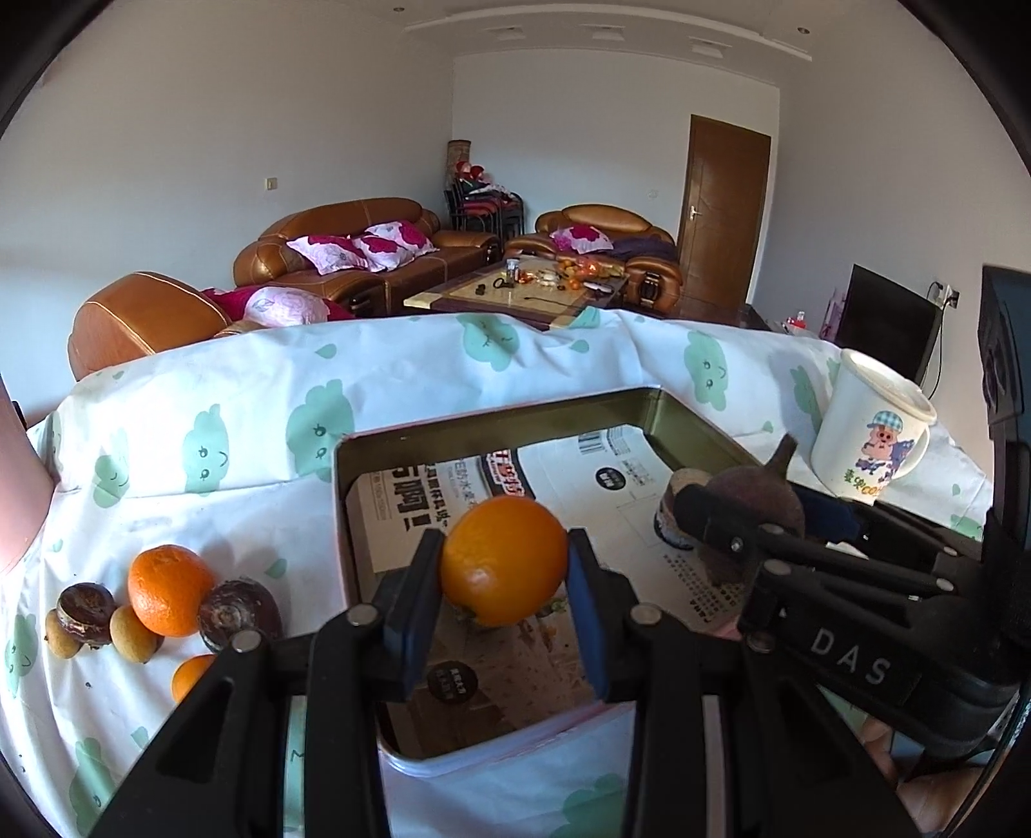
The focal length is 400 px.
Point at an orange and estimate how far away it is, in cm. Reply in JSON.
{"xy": [506, 554], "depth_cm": 10.1}
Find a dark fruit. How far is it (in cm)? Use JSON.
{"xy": [234, 606], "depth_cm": 12.3}
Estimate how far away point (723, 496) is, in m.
0.12
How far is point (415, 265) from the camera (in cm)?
243.8
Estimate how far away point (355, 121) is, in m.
2.28
